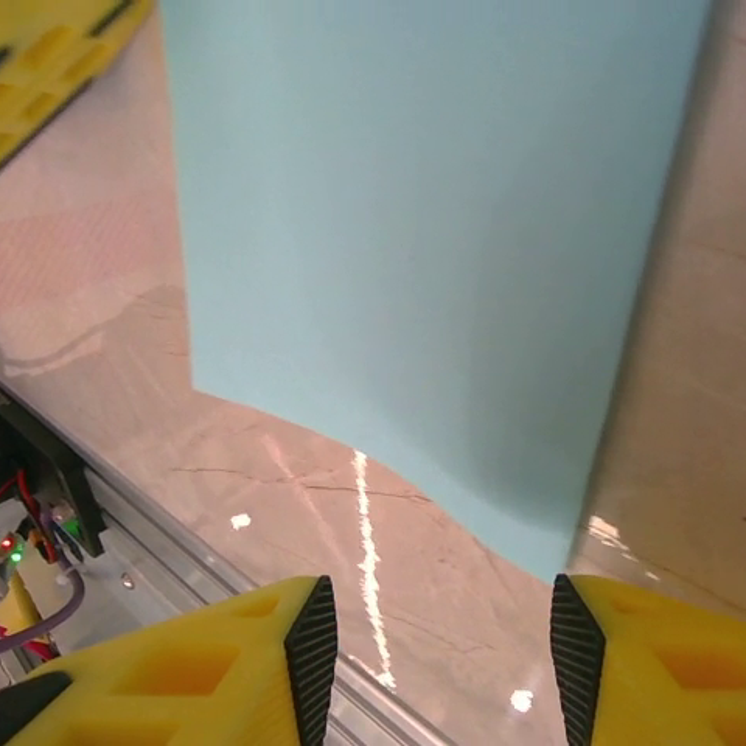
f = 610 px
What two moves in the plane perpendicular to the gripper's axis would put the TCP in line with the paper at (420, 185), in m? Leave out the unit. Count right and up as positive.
-0.003, 0.058
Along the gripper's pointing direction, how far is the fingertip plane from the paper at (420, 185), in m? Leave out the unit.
0.026
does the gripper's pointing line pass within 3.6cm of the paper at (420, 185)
no
